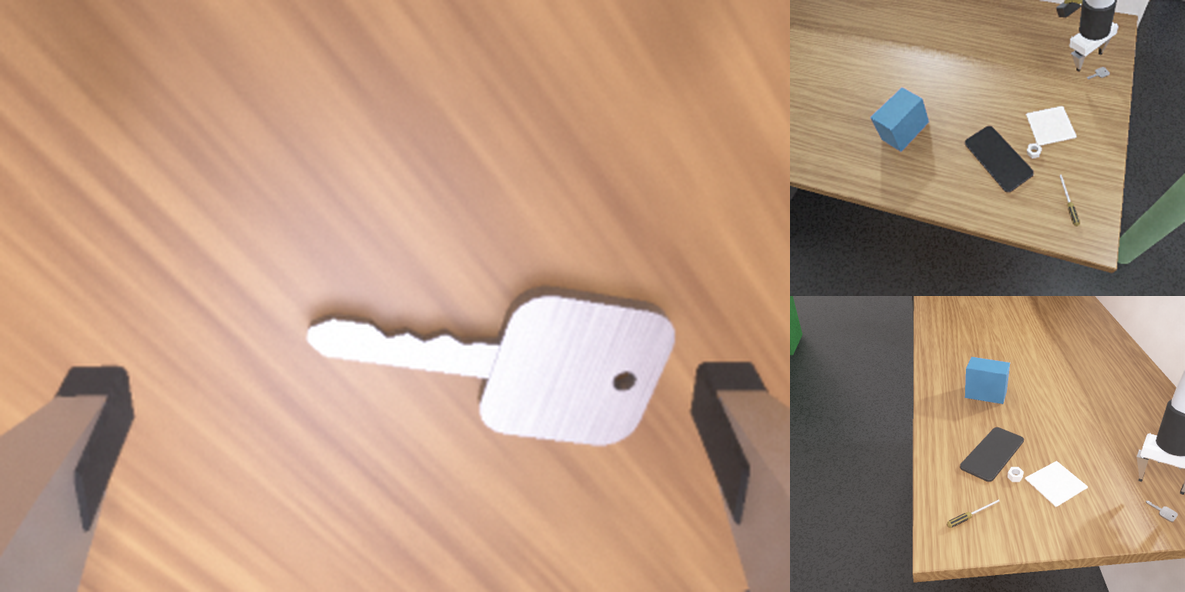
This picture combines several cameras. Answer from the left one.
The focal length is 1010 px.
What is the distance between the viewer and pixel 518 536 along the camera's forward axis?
0.18 meters

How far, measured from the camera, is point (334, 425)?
0.544 ft

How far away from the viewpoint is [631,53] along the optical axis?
0.13 meters

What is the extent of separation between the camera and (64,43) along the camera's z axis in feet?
0.42

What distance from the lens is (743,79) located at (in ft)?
0.45

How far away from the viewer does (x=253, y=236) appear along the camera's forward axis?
14.5 centimetres

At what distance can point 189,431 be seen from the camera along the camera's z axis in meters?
0.16
